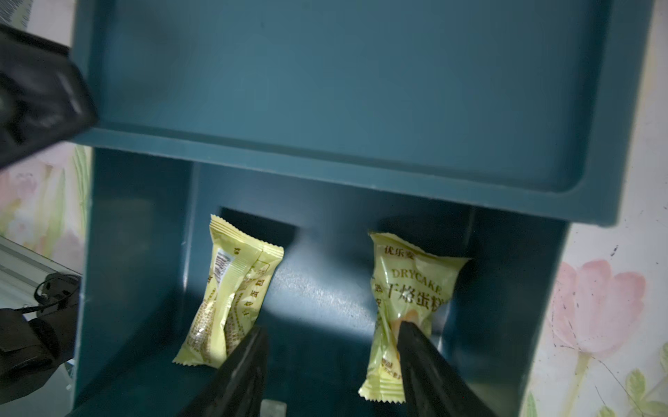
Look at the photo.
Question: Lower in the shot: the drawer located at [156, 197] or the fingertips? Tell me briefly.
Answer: The fingertips are lower in the shot.

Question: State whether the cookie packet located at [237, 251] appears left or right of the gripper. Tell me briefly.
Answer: Left for the cookie packet located at [237, 251].

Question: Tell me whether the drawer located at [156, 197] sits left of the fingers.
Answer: Yep

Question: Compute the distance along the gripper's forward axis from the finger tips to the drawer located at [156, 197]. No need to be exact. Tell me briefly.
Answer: Close to 5 centimeters.

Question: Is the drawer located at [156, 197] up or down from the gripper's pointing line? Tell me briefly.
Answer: Shift up.

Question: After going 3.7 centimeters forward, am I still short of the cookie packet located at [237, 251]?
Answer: Yep

